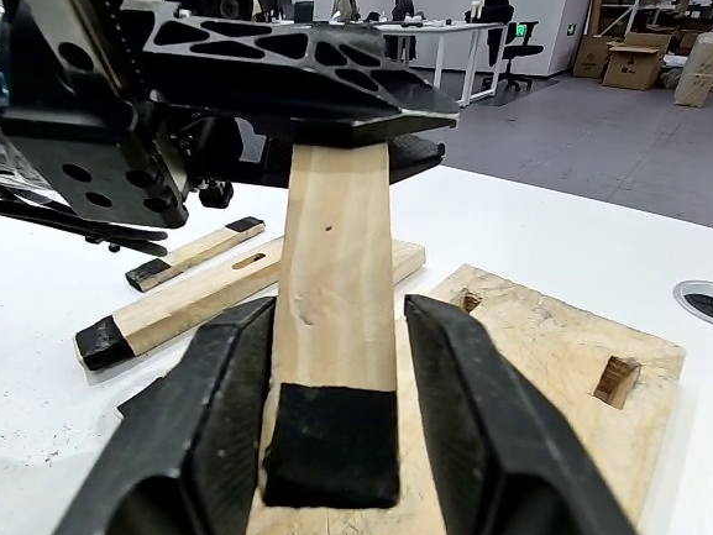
Q1. Distance from the spot at pixel (452, 289) to the spot at pixel (283, 279), in centimetres? Number only.
A1. 18.6

Q2. Distance from the spot at pixel (355, 84) to the spot at pixel (384, 455), in centimetres? Number only.
A2. 9.5

Q3. Distance from the spot at pixel (316, 297) to the spot at pixel (197, 271), in centimetres? Number only.
A3. 26.8

Q4. Guess how far the spot at pixel (355, 84) is from the lens. (in centimetres) Number only.
A4. 10.7

Q5. What's the depth to the spot at pixel (316, 297), in centimetres? Number only.
A5. 9.5

Q6. Quick one: the spot at pixel (283, 279) or the spot at pixel (370, 470), which is farther out from the camera?
A6. spot at pixel (283, 279)

